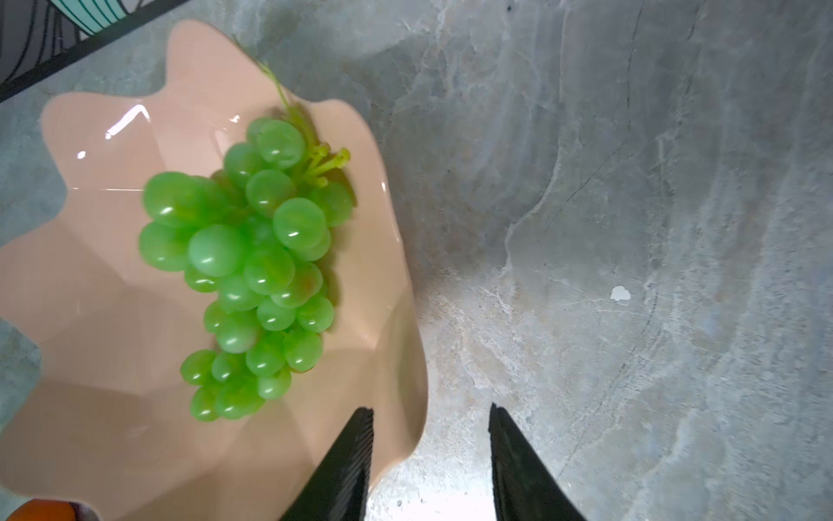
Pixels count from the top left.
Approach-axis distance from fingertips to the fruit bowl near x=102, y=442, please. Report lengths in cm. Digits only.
4.6

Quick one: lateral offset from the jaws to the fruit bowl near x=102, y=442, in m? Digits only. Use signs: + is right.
-0.185

